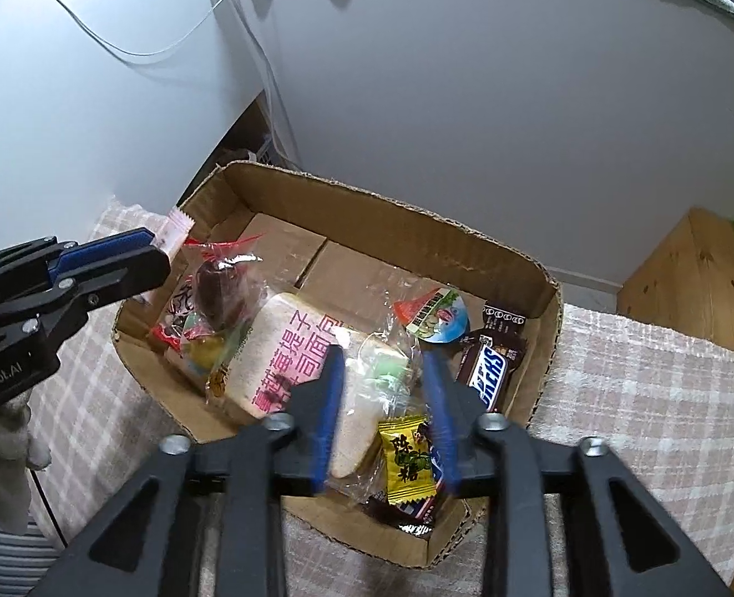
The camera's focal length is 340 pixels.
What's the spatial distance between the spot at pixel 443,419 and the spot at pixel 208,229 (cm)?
Estimated: 24.3 centimetres.
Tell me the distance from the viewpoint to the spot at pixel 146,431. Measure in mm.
Estimated at 231 millimetres.
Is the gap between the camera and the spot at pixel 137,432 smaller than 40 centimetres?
Yes.
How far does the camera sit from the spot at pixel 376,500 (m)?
Somewhere near 0.168 metres.
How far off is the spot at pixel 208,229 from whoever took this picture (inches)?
10.1 inches from the camera.
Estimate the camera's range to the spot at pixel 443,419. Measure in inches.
3.3 inches from the camera.
